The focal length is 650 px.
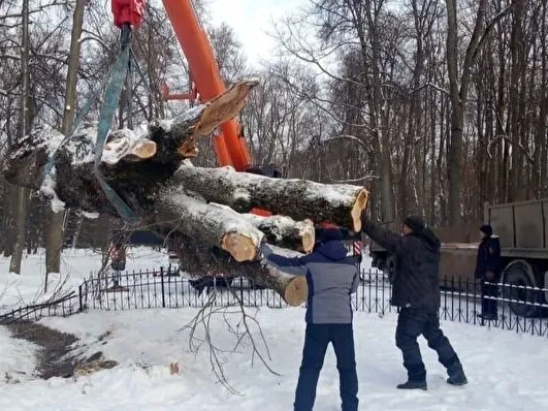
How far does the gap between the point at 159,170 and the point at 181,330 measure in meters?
3.04

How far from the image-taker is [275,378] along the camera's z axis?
21.5 ft

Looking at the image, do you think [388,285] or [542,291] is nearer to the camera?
[542,291]

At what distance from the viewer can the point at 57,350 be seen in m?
8.84

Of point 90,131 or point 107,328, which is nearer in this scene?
point 90,131

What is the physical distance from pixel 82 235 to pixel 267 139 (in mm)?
13589

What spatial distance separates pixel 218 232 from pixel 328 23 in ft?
57.3

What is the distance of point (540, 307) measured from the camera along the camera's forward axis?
29.0 ft

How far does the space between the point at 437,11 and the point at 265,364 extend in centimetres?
1874

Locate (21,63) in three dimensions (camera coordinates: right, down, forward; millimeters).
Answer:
(-7505, -4212, 19199)

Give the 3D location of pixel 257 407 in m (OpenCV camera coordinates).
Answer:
(-0.15, 1.79, 5.75)

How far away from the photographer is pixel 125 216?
243 inches

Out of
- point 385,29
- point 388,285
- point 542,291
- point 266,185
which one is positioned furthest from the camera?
point 385,29

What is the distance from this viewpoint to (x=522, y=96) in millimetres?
23147

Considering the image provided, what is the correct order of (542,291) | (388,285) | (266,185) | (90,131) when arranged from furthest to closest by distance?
(388,285) > (542,291) > (90,131) > (266,185)

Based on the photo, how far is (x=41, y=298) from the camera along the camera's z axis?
13011 millimetres

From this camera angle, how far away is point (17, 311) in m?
11.4

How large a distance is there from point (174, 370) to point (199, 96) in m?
4.20

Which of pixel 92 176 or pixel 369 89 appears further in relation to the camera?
pixel 369 89

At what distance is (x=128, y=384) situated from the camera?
20.9 ft

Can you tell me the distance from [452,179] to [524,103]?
313 inches

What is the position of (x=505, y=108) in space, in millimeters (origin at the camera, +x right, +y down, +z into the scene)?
(8823, -3683, 24897)

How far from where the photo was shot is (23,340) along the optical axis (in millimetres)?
9506
